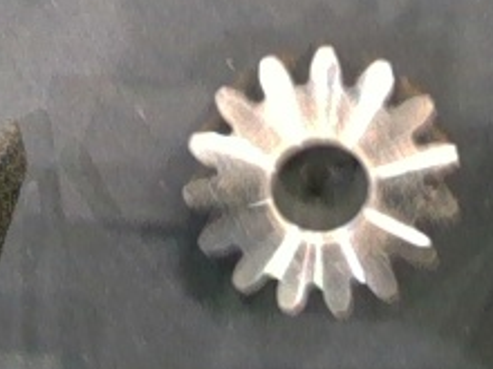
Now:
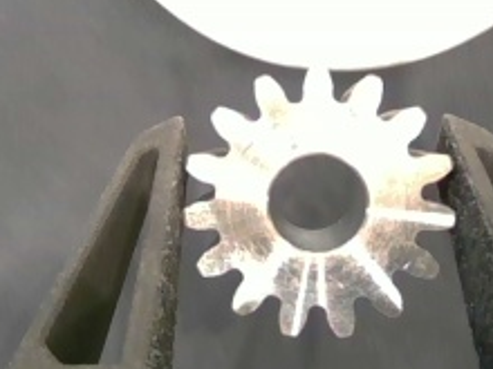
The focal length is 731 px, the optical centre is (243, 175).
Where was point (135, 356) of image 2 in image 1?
on the gripper
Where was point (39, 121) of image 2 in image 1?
out of view
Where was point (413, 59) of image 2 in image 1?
out of view
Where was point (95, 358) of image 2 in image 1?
on the gripper
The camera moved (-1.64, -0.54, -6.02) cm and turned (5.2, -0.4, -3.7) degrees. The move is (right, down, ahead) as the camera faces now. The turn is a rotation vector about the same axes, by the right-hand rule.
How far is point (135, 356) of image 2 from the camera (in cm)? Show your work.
Match in image 1: it moves with the camera, so can't triangulate
Estimated depth ~ 7.6 cm
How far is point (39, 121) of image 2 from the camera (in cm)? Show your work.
Match in image 1: out of view, so can't triangulate
Estimated depth ~ 20.2 cm
